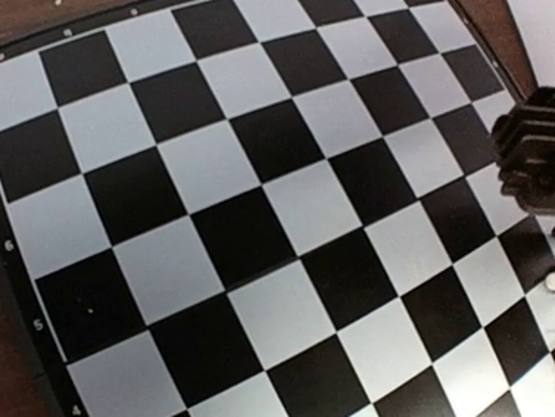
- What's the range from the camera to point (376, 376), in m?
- It's about 0.183 metres away.
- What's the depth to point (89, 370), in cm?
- That's 15.8 centimetres.
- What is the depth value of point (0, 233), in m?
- Depth: 0.165 metres.
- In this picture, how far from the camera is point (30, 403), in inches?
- I'd say 6.4 inches.
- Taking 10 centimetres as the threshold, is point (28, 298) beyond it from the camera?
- Yes.
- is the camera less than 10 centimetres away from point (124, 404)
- No.
